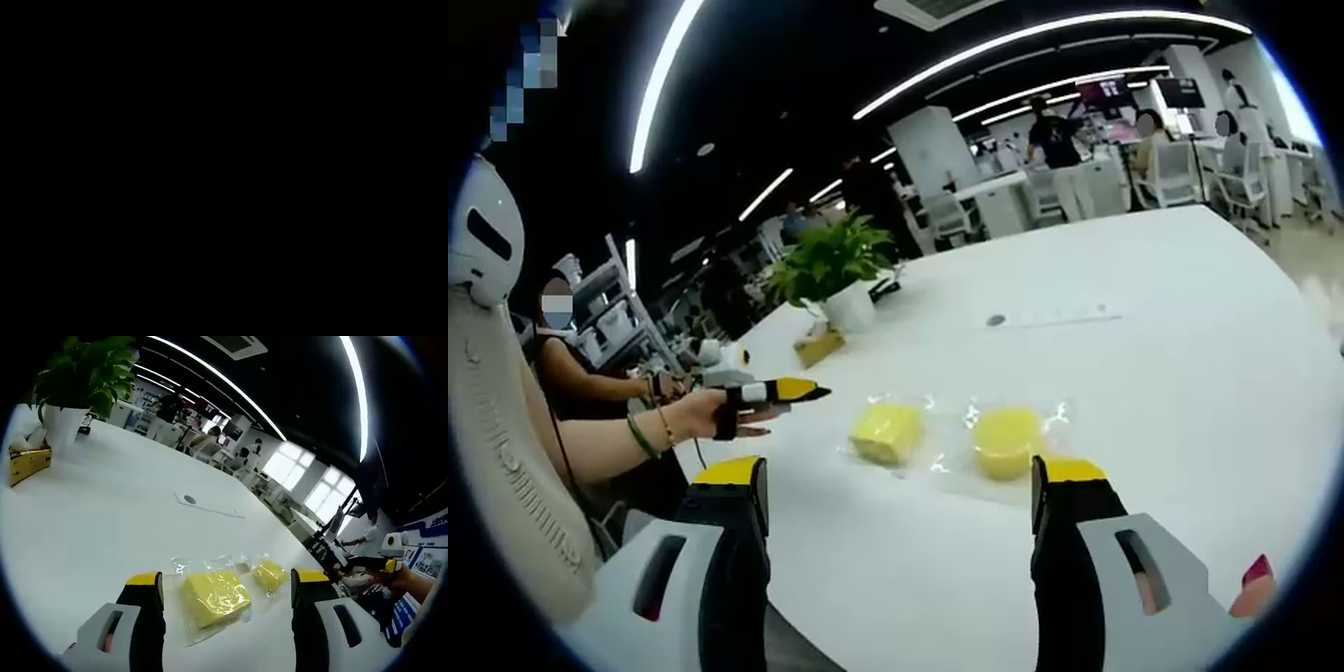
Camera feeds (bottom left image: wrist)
The white table @ column 104, row 519 is how far from the camera? Roughly is fine.
19 cm from the camera.
Along the viewing direction, how far away is the small round grommet @ column 189, row 500? Roughly is fine.
I'd estimate 43 cm.
From the camera, how far is the round block @ column 270, row 574? Roughly is fine.
I'd say 28 cm.
What margin of depth does the point at column 244, row 392 have over the square block @ column 216, row 596? Roughly is fine.
By about 317 cm.
Checking: how far is the white table @ column 104, row 519 from the small round grommet @ column 189, row 500? Roughly is fine.
That's roughly 27 cm.
Camera-wise, the point at column 286, row 433 or the point at column 147, row 423, which is closer?
The closer one is the point at column 147, row 423.
Give me the depth of the point at column 233, row 413. Roughly is fine.
Its depth is about 605 cm.
